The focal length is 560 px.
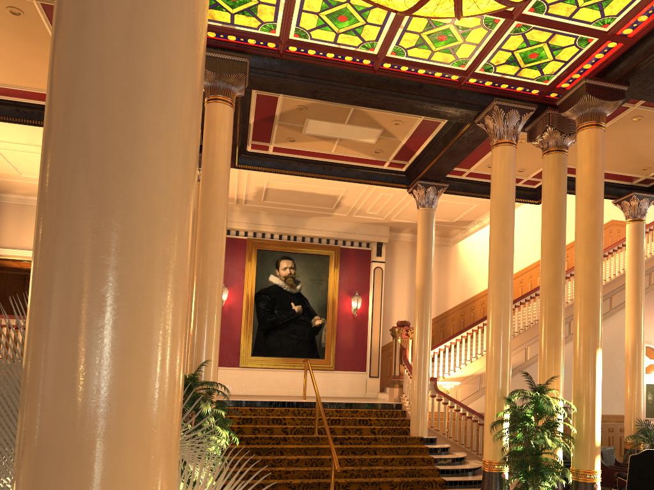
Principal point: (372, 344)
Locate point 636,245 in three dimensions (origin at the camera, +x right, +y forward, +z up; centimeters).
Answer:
(532, 1117, 198)

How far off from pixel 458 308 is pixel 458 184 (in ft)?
18.2

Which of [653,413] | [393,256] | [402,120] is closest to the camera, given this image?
[402,120]

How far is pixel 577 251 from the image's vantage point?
724 centimetres

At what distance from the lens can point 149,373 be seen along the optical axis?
48.9 inches

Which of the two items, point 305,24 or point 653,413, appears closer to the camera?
point 305,24

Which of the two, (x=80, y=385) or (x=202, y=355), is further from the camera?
(x=202, y=355)

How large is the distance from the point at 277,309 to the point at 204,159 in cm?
823

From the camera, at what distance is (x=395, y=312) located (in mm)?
16038

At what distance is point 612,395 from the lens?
43.7ft

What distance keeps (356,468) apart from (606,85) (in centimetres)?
668

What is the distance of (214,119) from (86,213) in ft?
20.6

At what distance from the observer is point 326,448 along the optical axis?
9.78 m

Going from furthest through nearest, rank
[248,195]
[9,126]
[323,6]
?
[248,195]
[9,126]
[323,6]

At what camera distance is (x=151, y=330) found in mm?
1247

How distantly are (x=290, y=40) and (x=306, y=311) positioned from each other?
8.72m

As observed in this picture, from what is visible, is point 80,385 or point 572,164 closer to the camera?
point 80,385

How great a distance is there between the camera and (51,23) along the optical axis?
6.79 metres

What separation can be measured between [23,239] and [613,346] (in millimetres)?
14715

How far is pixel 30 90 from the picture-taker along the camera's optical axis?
8351 millimetres

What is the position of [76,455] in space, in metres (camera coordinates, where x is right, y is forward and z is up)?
(-0.61, 1.16, -0.23)

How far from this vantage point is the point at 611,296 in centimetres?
1348

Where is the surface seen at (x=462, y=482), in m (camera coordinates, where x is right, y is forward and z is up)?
(1.59, 9.45, -2.37)
